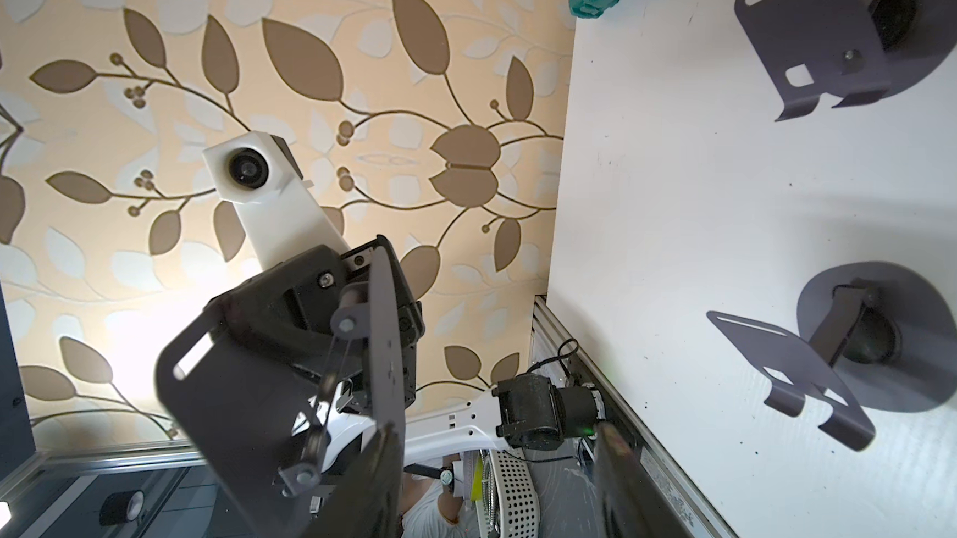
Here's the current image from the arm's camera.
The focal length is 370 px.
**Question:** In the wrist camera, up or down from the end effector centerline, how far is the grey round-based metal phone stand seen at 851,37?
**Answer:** 9.0 cm up.

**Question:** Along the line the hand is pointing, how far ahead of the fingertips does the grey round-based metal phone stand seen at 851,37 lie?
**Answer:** Around 16.1 cm.

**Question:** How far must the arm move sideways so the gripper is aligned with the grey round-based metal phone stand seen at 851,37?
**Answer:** 18.9 cm right.

